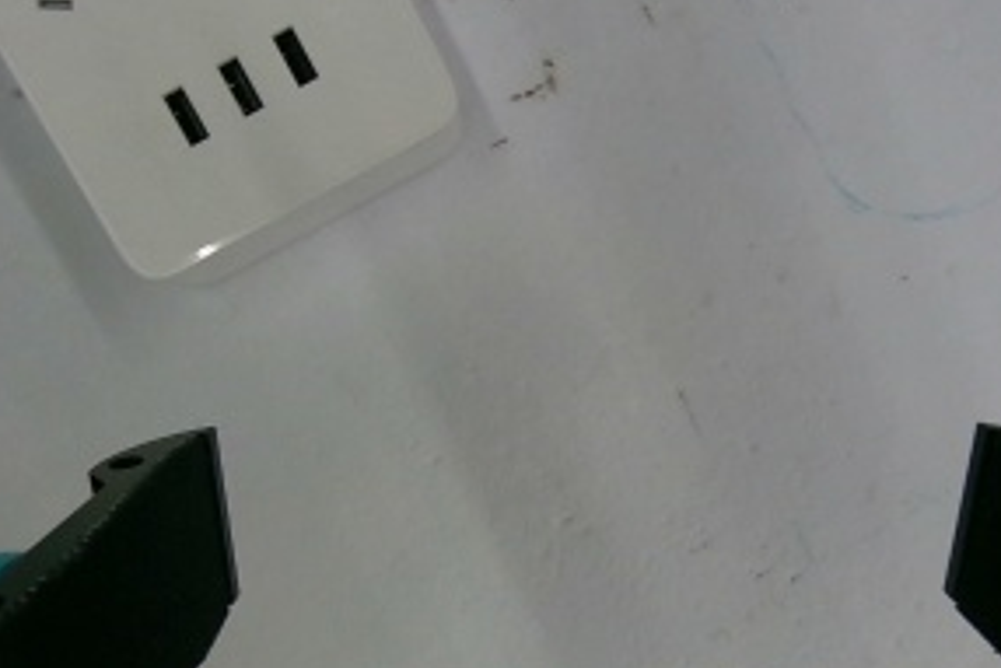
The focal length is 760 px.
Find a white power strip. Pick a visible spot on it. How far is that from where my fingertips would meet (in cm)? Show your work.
Where the fingertips would meet: at (566, 452), depth ≈ 11.2 cm
White power strip: at (243, 106), depth ≈ 17.0 cm
Forward = object depth - fingertip depth = 17.0 - 11.2 = 5.8 cm
Right of the fingertips ≈ -6.8 cm
Down from the fingertips ≈ -7.4 cm
Total distance = sqrt(forward^2 + right^2 + down^2) = sqrt(5.8^2 + (-6.8)^2 + (-7.4)^2) = 11.6 cm
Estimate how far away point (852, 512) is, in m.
0.218
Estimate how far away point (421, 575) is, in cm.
21.5
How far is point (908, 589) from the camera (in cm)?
22.2
